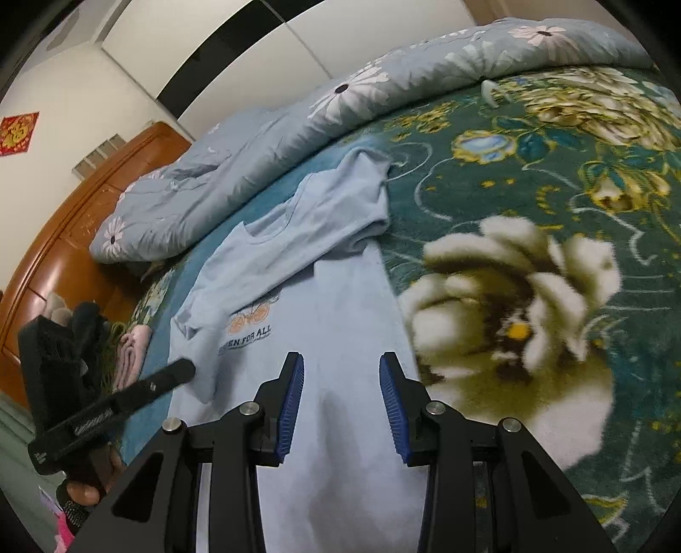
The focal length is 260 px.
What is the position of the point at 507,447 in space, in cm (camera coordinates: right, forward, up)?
(4.9, 5.5, -4.5)

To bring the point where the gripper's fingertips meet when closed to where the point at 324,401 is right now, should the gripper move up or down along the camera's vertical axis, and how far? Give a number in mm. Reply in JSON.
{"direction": "down", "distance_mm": 31}

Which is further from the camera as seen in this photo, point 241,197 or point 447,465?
point 241,197

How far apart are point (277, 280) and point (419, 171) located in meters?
0.182

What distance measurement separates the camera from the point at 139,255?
66.3 cm

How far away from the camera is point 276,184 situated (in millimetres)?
488

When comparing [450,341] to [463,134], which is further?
[463,134]

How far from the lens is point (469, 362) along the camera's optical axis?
4.68 inches

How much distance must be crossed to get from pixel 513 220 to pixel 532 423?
0.418 ft

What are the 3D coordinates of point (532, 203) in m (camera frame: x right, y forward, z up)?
(0.136, 0.140, 0.064)

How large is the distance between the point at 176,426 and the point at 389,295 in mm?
143

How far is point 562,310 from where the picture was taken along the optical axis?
0.099 meters

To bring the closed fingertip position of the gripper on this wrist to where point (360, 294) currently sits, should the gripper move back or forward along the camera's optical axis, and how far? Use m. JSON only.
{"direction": "forward", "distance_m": 0.060}

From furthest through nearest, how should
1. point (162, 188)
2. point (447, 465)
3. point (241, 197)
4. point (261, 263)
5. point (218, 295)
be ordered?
point (162, 188)
point (241, 197)
point (218, 295)
point (261, 263)
point (447, 465)

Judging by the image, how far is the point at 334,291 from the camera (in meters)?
0.207

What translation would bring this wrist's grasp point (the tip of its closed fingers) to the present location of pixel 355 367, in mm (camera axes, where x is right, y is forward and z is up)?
(8, 25, -8)

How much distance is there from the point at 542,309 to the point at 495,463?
8.7 centimetres

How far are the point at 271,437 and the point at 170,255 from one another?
0.801 metres

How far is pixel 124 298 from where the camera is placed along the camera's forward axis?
80.9 cm

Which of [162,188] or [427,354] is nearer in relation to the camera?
[427,354]

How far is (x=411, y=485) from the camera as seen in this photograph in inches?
3.83

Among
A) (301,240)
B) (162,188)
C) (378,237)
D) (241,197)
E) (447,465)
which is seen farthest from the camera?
(162,188)

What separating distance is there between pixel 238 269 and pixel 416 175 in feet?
0.843

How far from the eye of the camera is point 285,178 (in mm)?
478

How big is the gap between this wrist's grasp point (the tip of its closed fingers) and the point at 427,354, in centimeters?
4.7

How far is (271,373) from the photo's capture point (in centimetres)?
19.7

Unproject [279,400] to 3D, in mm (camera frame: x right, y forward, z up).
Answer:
(-21, 85, -38)
